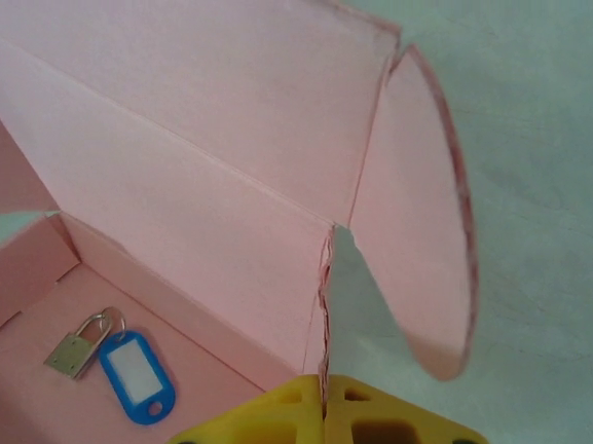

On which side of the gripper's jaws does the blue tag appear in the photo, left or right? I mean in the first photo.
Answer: left
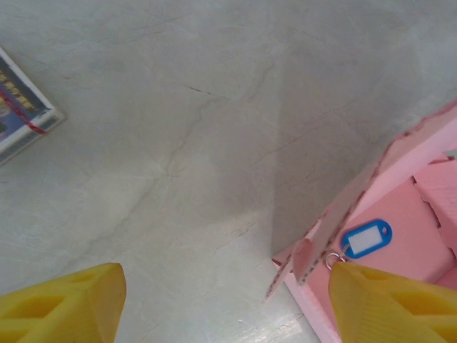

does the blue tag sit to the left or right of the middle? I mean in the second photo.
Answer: right
